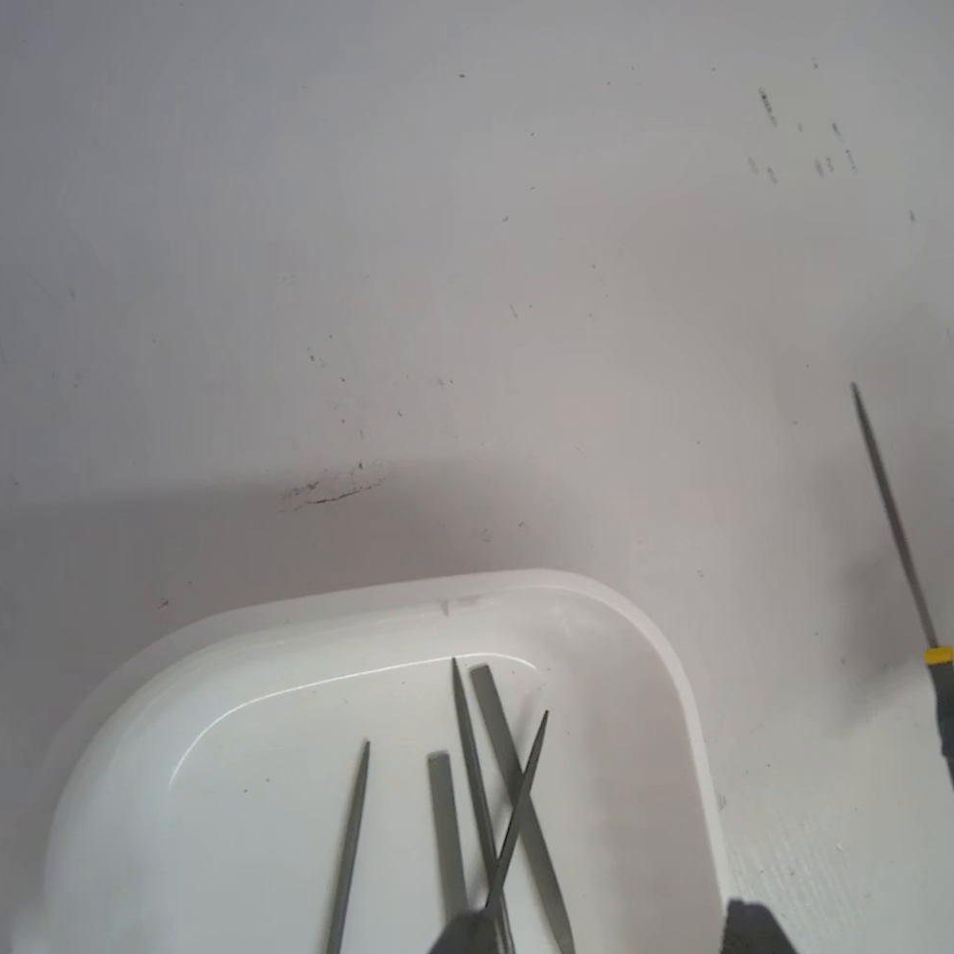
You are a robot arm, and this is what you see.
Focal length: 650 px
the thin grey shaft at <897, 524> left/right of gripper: right
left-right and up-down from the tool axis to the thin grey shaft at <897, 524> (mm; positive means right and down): [190, 72]
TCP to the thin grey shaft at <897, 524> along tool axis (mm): 269
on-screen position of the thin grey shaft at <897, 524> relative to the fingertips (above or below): above
